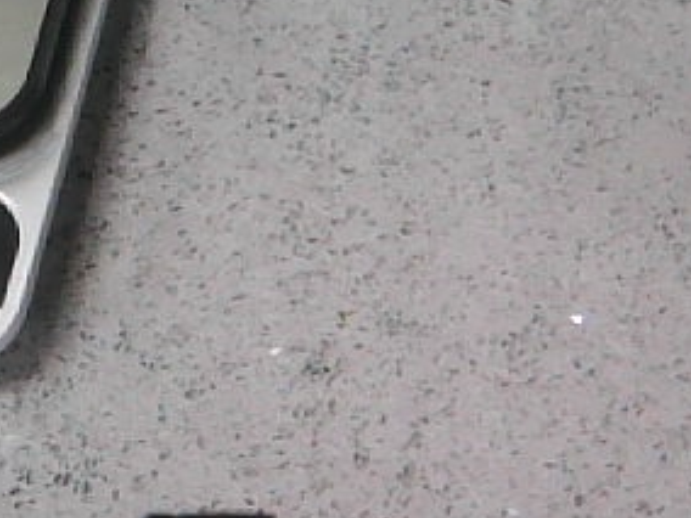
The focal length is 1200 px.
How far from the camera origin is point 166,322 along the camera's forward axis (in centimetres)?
31.1

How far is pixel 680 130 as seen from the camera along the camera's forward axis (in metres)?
0.334

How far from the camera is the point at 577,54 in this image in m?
0.350

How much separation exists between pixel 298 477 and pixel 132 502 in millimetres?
38

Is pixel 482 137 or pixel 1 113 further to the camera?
pixel 482 137

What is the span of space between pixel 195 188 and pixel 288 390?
6.7cm

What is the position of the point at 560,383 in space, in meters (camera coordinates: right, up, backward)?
(0.054, -0.031, -0.295)

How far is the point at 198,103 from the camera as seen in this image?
0.348m

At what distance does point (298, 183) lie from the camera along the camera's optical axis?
331 millimetres

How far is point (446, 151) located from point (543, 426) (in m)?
0.087

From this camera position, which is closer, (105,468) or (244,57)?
(105,468)

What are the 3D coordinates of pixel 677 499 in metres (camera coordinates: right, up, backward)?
(0.078, -0.057, -0.277)

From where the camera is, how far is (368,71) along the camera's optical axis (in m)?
0.351

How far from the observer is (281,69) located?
0.352 m

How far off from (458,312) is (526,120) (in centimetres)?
6.6

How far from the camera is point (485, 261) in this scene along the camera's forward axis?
0.315 meters

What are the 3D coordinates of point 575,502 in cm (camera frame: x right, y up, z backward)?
(5.4, -5.8, -27.9)

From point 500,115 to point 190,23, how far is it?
0.317 ft

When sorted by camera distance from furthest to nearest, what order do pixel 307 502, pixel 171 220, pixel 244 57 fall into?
1. pixel 244 57
2. pixel 171 220
3. pixel 307 502

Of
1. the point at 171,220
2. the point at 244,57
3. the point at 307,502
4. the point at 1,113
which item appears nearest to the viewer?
the point at 307,502

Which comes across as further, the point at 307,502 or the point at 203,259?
the point at 203,259

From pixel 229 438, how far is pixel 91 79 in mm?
121

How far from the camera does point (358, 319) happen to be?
0.308 metres
